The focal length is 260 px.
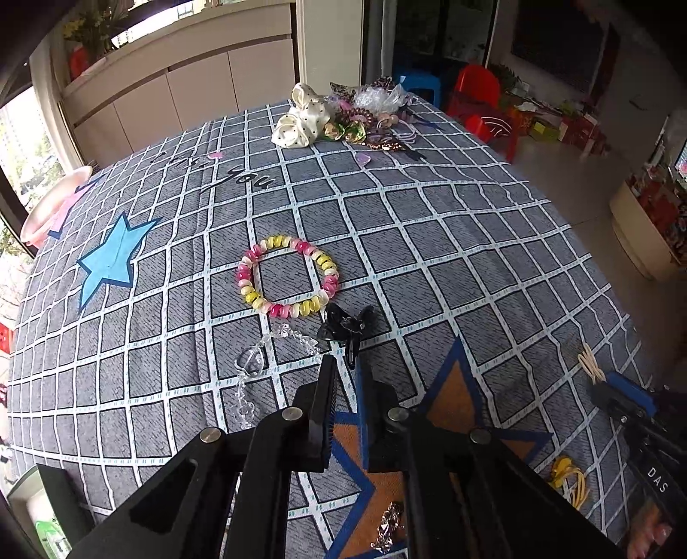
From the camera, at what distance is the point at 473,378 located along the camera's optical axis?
14.7cm

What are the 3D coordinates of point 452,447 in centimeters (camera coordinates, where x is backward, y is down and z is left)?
(-6.0, 4.2, -2.9)

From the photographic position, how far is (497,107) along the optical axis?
3.720ft

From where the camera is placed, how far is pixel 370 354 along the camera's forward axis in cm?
15.6

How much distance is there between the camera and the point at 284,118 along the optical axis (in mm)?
271

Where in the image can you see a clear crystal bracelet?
(258,366)

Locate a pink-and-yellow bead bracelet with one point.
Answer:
[287, 275]

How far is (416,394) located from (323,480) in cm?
7.3

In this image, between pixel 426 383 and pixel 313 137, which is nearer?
pixel 426 383

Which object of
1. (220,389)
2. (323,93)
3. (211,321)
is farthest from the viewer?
(323,93)

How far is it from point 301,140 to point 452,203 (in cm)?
18.3

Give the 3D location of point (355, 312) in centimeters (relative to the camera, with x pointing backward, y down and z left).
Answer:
(-17.0, 1.2, -0.5)

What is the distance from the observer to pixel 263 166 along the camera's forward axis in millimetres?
255

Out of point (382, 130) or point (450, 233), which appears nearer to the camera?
point (450, 233)

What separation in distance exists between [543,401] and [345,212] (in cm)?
21.5

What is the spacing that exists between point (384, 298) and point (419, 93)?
4.770 ft

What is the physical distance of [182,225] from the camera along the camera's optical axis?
0.695 feet

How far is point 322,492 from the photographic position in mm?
114

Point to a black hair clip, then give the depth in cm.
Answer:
(346, 329), 15.6 cm

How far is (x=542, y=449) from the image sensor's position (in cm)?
11.8
